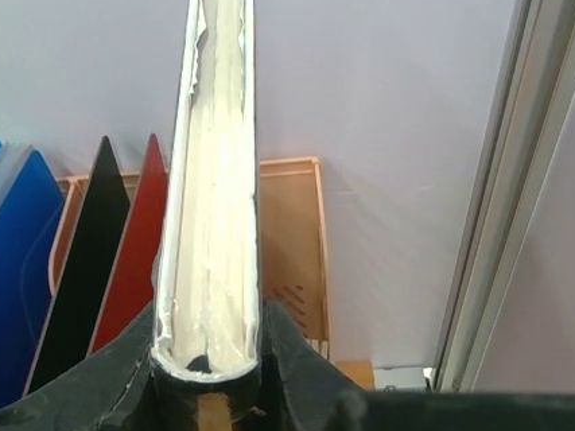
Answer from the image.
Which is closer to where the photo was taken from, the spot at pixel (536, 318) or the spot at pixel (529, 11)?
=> The spot at pixel (529, 11)
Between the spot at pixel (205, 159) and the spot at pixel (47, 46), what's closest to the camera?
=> The spot at pixel (205, 159)
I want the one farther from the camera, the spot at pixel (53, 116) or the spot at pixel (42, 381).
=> The spot at pixel (53, 116)
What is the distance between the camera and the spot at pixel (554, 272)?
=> 35.4 cm
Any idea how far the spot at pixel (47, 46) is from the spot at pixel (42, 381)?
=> 18.3 cm
